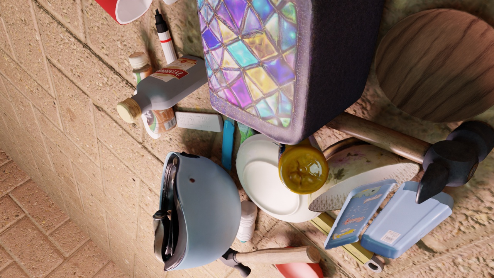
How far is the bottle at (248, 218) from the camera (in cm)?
79.3
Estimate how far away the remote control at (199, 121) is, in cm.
69.9
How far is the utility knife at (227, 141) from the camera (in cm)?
67.0
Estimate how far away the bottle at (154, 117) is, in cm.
70.8
